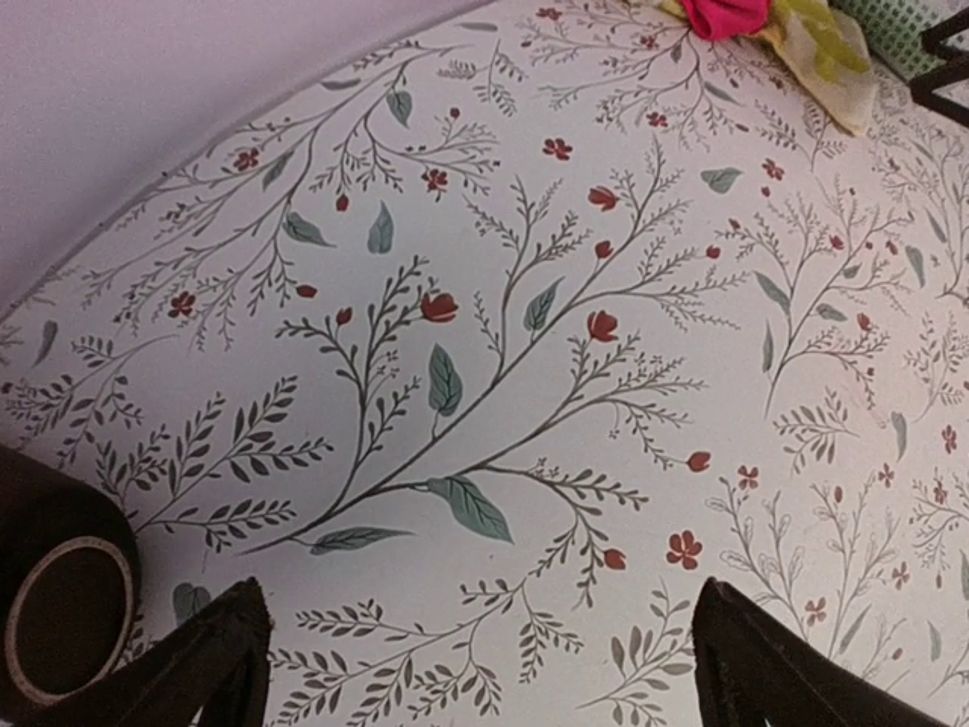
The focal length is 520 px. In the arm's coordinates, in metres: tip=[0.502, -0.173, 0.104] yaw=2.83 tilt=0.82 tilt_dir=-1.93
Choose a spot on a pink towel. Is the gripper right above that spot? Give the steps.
Pink towel: pixel (715, 21)
Where the gripper would land: (469, 585)
Gap right in the image ≈ 0.181 m
Gap up in the image ≈ 0.360 m
Image right, in the arm's axes = (cos(yaw), sin(yaw)) = (cos(2.83), sin(2.83)) = (-0.952, 0.307)
Image up, in the arm's axes = (-sin(yaw), cos(yaw)) = (-0.307, -0.952)
Move = gap right × image right + gap up × image up = 0.181 × (-0.952, 0.307) + 0.360 × (-0.307, -0.952) = (-0.283, -0.287) m
New position = tip + move = (0.502, -0.173) + (-0.283, -0.287) = (0.219, -0.460) m
Length of the move = √((-0.283)² + (-0.287)²) = 0.403 m
Lined up (within 0.02 m)? 0.403 ≥ 0.02, so no
